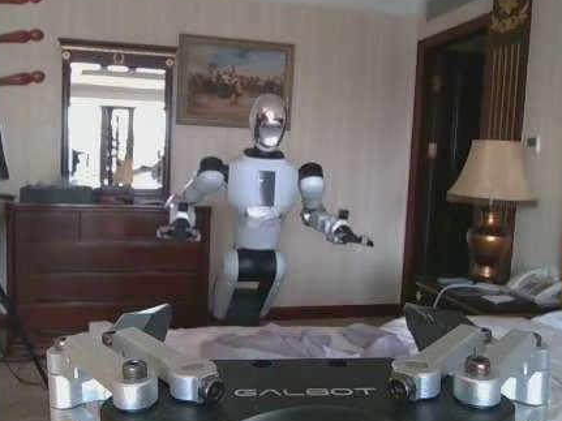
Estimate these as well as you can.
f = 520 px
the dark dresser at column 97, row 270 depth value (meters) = 3.016
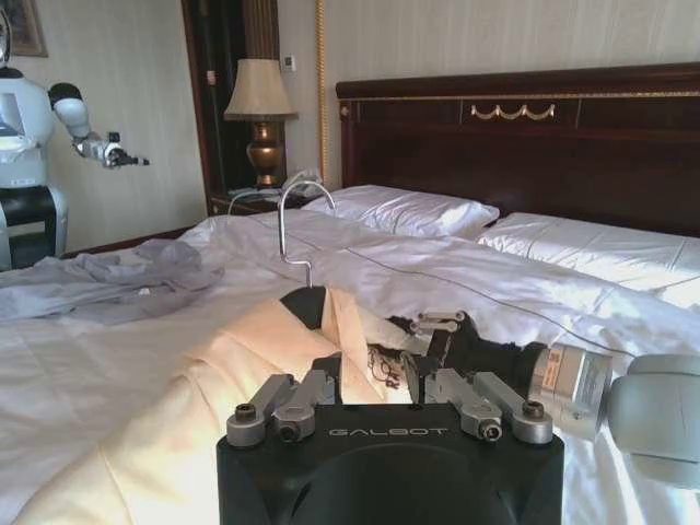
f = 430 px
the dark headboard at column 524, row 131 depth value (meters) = 1.704
